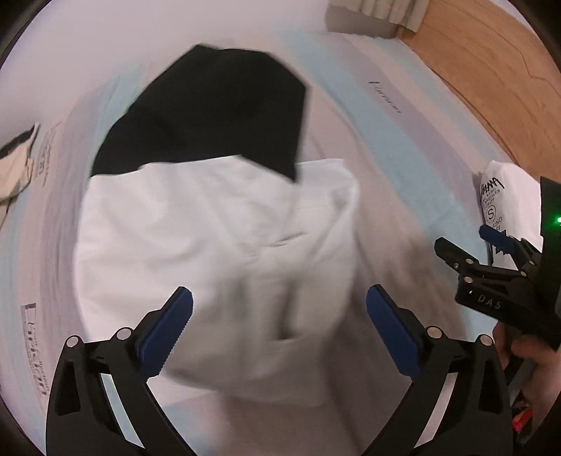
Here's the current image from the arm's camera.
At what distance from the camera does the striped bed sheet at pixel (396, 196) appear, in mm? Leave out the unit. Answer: 332
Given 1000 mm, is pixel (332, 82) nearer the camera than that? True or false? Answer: True
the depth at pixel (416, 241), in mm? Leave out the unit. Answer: 298
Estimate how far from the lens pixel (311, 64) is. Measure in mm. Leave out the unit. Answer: 468
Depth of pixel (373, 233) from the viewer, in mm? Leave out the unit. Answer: 300
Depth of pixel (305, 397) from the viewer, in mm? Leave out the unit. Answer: 200
